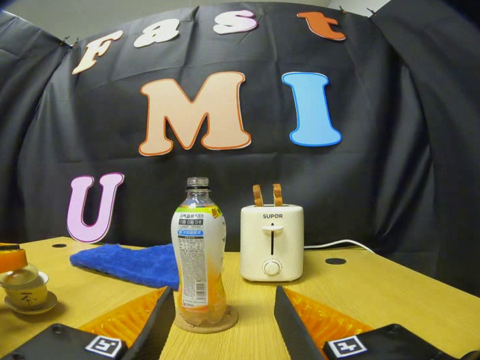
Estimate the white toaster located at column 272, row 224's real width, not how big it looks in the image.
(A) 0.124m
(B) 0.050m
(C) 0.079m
A

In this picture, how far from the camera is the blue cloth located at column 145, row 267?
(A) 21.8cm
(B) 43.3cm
B

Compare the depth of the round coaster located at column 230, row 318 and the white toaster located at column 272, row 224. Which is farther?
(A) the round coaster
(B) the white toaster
B

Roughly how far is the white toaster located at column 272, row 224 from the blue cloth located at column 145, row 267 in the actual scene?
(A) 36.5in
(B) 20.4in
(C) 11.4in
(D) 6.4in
C

